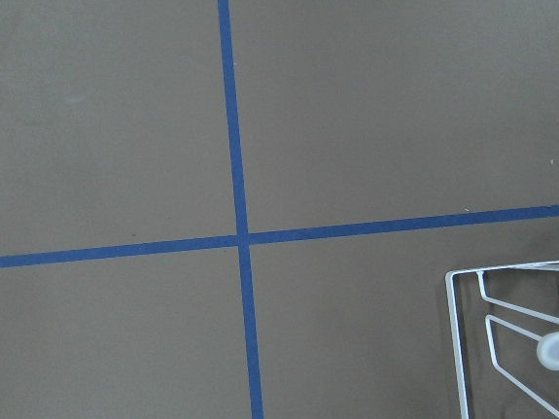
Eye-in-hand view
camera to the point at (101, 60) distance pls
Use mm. 424 mm.
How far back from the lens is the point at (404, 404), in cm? The point at (404, 404) sits about 38.0 cm away.
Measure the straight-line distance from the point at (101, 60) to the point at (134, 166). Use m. Roughly 0.105 m.
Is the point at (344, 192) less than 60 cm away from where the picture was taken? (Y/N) Y
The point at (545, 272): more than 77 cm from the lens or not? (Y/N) N
